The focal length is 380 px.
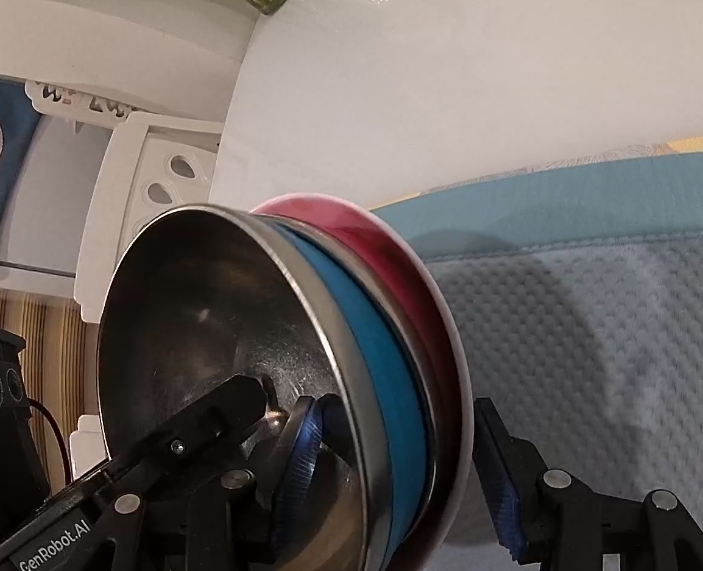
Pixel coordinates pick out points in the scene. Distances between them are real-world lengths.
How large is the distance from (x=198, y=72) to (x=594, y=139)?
657 mm

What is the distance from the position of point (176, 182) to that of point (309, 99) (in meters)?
0.306

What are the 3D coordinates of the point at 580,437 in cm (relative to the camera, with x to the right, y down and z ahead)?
(8.6, 5.7, 11.3)

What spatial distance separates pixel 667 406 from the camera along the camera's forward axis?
0.091m

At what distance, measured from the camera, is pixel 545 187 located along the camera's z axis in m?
0.141

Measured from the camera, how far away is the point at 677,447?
8.4 centimetres

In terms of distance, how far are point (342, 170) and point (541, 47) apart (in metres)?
0.165

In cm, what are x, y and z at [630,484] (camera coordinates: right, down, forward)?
(10.1, 7.2, 9.3)

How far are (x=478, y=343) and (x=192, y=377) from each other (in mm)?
132

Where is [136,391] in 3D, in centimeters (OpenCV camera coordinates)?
(-10.7, 5.0, 15.8)

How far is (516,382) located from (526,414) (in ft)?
0.045

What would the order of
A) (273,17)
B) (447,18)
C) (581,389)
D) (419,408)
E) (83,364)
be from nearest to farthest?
(419,408) → (581,389) → (447,18) → (273,17) → (83,364)

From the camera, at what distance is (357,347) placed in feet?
0.272

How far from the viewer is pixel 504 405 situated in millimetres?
138

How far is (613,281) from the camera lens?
11.6 centimetres

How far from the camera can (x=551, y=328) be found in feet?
0.427

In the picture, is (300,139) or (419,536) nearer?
(419,536)

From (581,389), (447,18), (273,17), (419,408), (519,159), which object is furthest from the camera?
(273,17)

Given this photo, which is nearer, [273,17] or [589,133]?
[589,133]

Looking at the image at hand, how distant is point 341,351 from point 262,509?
0.127 feet

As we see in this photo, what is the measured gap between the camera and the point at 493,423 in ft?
0.308

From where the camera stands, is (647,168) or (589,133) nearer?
(647,168)

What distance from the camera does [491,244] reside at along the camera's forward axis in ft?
0.513
